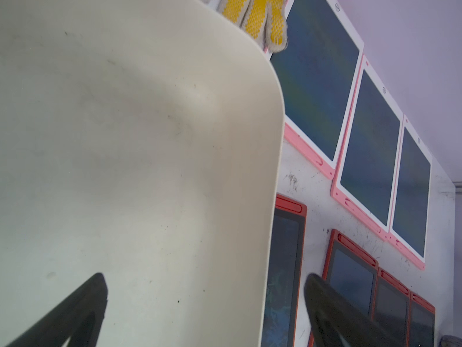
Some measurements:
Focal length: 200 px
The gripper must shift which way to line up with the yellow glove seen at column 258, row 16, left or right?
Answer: right
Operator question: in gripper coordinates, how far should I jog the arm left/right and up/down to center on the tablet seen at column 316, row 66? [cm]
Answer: right 16.9 cm, up 8.8 cm
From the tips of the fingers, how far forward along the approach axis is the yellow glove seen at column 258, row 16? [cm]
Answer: about 23.8 cm
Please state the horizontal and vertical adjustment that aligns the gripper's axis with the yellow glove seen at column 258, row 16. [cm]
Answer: right 6.2 cm, up 14.0 cm
